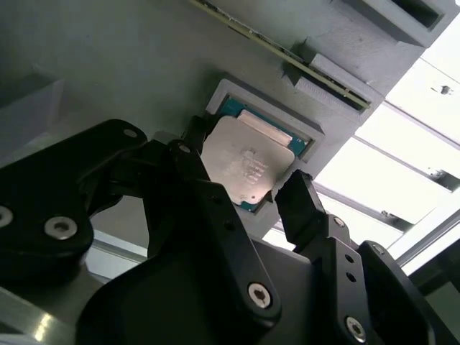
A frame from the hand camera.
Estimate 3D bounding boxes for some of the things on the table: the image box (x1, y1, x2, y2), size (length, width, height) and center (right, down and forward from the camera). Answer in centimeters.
1. gray plastic block: [285, 45, 385, 124], [4.9, 1.5, 3.0], [5.0, -3.7, 12.7] cm

